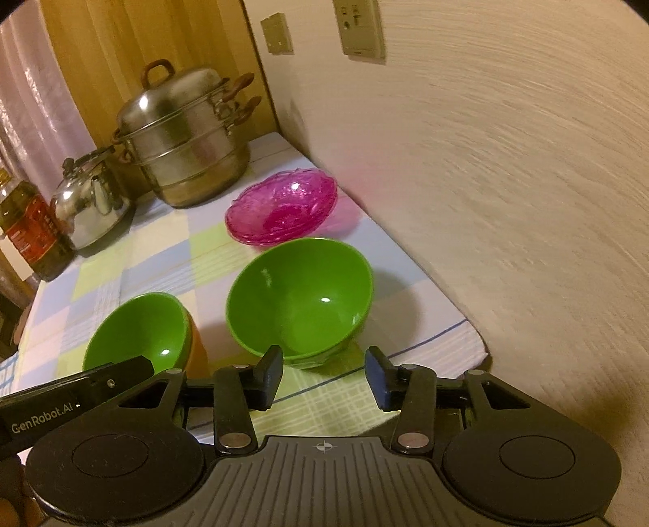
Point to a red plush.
Not in this picture
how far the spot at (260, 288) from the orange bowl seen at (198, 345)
92 millimetres
